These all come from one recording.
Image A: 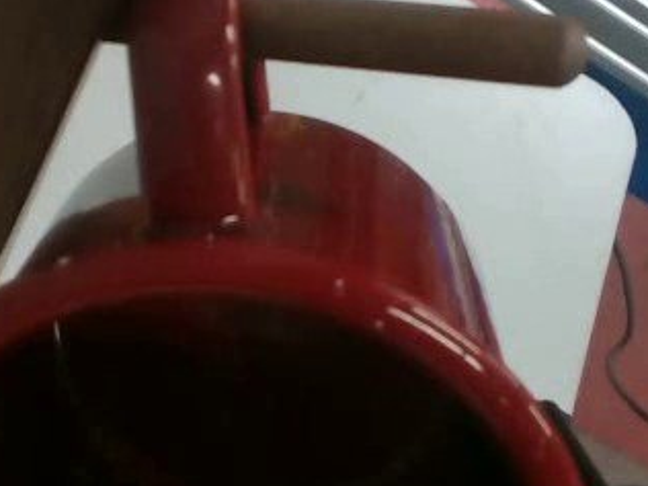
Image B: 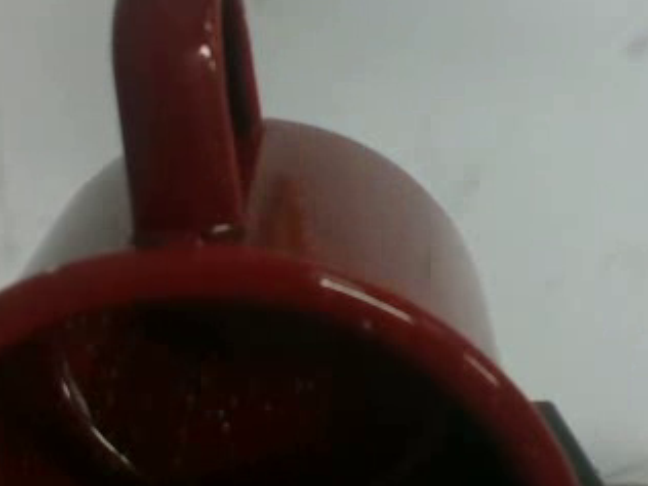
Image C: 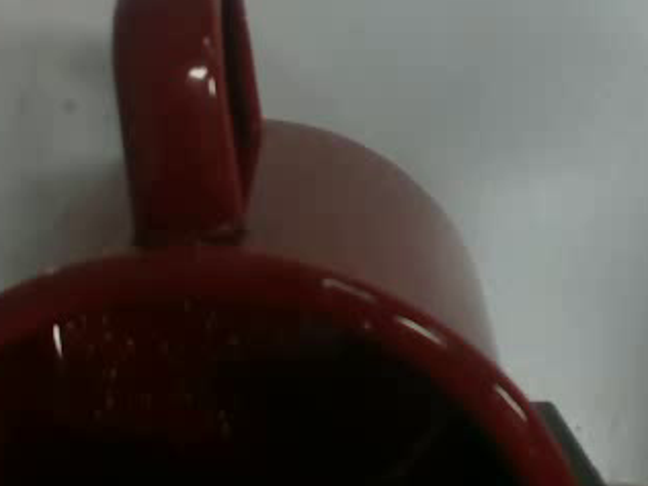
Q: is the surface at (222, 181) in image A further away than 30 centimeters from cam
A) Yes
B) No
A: B
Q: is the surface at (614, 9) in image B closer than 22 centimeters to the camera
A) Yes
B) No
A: B
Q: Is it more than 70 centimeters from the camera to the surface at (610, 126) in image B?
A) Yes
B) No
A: B
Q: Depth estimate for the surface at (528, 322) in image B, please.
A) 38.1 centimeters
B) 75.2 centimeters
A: A
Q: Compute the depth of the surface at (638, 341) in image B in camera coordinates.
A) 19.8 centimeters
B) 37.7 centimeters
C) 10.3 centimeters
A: B
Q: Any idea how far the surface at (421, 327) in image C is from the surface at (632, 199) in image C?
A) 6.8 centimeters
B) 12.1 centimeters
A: B
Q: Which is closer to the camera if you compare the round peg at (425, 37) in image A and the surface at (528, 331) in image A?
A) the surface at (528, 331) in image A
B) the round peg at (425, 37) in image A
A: B
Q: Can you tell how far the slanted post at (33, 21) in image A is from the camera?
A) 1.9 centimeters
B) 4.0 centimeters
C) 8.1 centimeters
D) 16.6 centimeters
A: D
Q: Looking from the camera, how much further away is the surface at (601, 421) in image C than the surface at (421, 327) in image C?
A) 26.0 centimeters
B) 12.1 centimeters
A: B
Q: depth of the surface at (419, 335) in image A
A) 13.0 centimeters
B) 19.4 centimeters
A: A
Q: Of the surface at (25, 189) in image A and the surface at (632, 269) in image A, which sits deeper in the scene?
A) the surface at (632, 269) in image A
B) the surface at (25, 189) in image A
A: A
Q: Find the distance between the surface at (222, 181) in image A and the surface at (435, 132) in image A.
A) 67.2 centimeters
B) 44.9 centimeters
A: B
